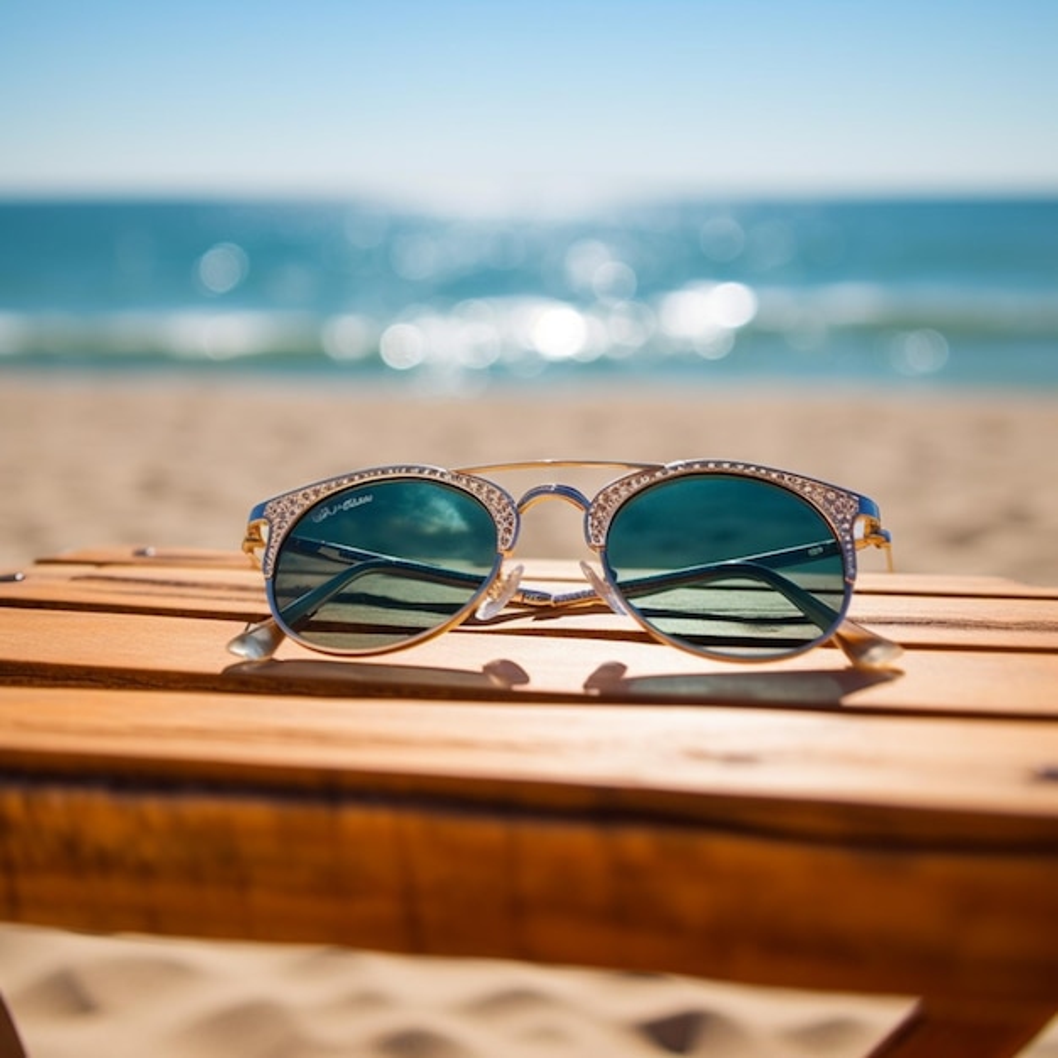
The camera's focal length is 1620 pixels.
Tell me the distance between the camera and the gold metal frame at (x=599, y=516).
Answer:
Roughly 35.9cm.
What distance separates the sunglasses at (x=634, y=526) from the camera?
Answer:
That's 36.1cm.
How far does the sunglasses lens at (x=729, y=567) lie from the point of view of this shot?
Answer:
Approximately 35.2cm.
